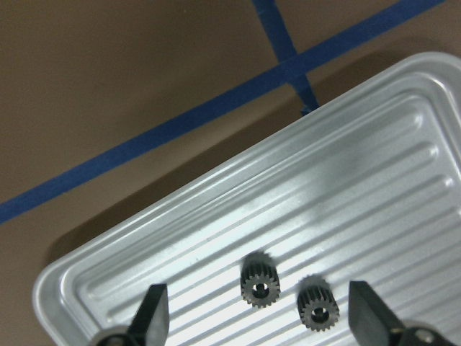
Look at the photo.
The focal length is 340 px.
Where do I need to move, side to side and up and down, to be pointing at the ribbed metal tray located at (217, 205)?
0.8 in to the left and 1.5 in up, then it's aligned.
Along the direction of approach, how far does the ribbed metal tray located at (217, 205) lie ahead of the tips?
Approx. 1.0 in.
